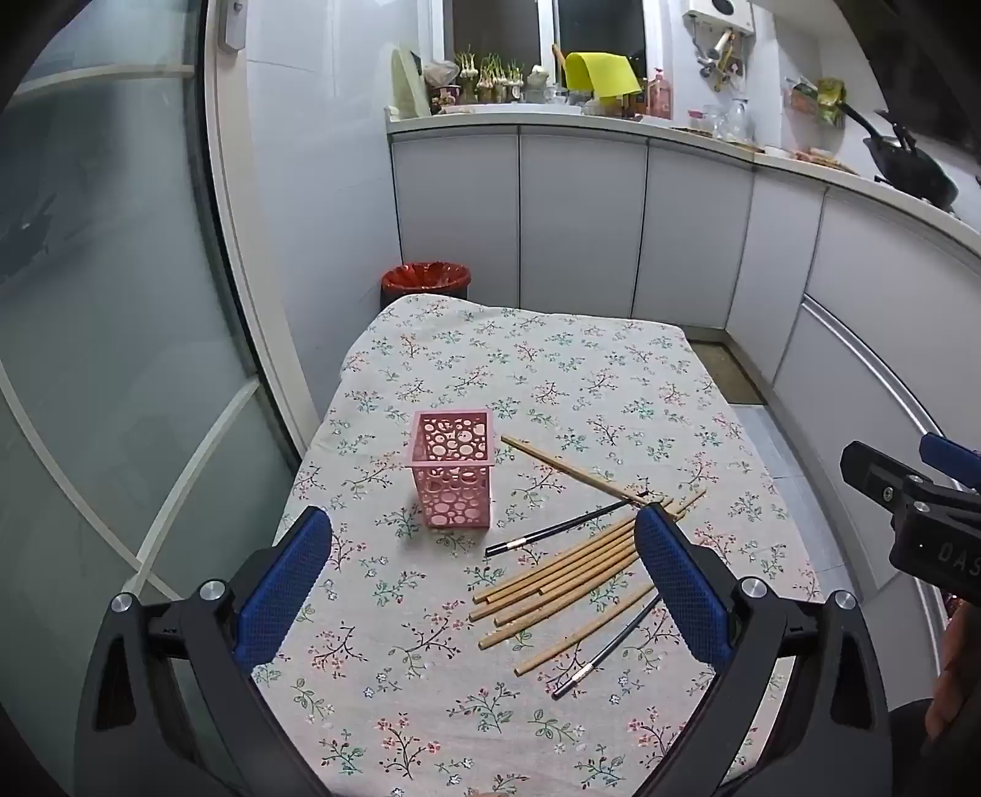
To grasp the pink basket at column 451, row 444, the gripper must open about 2.6 in.
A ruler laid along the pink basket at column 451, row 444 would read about 4.7 in.
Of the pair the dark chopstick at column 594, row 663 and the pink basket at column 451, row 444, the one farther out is the pink basket.
